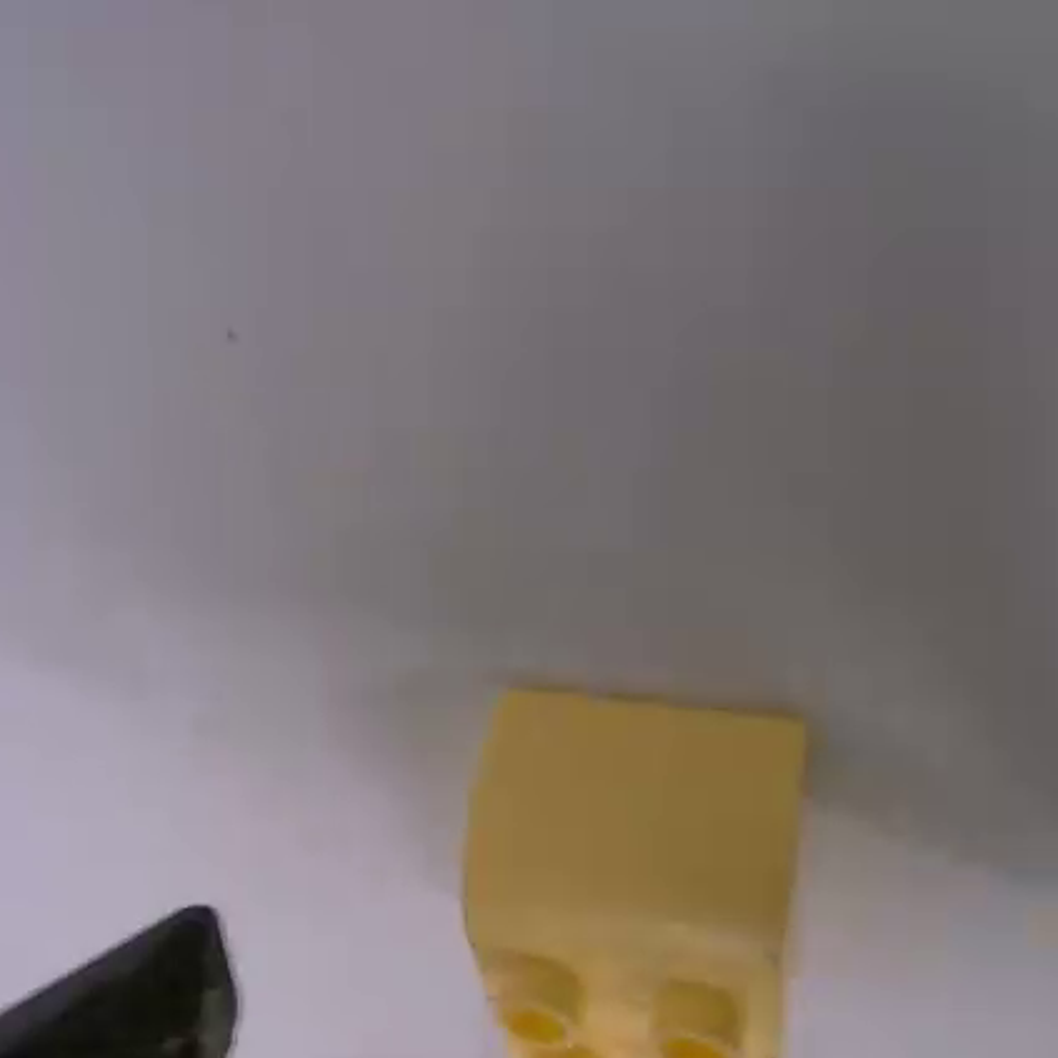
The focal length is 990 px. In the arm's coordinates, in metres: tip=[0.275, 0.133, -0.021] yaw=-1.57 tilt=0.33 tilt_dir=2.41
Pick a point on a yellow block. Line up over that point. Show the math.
Yellow block: pixel (634, 841)
Spot straight below the gripper: (677, 958)
Gap right in the picture ≈ -0.004 m
Gap up in the picture ≈ 0.012 m
Picture right, in the arm's axes = (cos(yaw), sin(yaw)) = (cos(-1.57), sin(-1.57)) = (0.001, -1.000)
Picture up, in the arm's axes = (-sin(yaw), cos(yaw)) = (1.000, 0.001)
Move = gap right × picture right + gap up × picture up = -0.004 × (0.001, -1.000) + 0.012 × (1.000, 0.001) = (0.012, 0.004) m
New position = tip + move = (0.275, 0.133) + (0.012, 0.004) = (0.287, 0.137) m
Length of the move = √(0.012² + 0.004²) = 0.013 m
Lined up before moving (within 0.02 m)? 0.013 < 0.02, so yes
